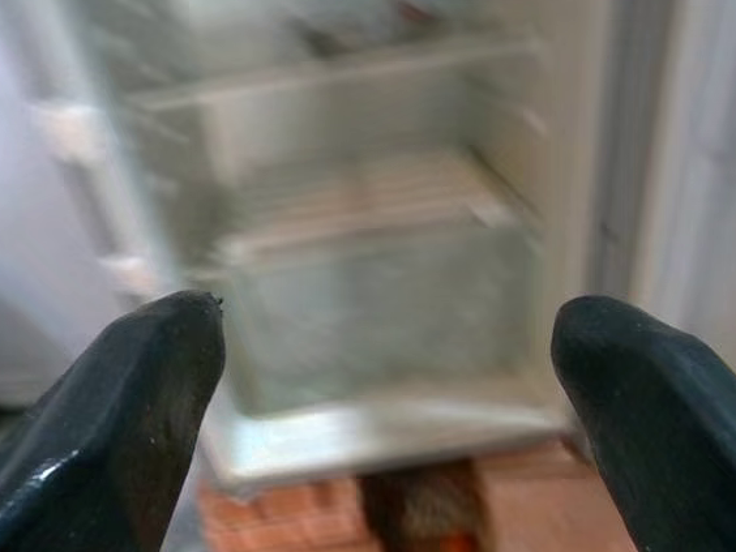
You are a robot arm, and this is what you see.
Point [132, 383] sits 0.064 m from the camera.
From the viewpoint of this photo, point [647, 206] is 0.382 m away.
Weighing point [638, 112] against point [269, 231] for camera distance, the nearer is point [638, 112].
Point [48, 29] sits 0.375 m from the camera.
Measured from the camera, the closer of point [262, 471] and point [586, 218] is point [586, 218].
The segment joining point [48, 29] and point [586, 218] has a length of 0.436 m.
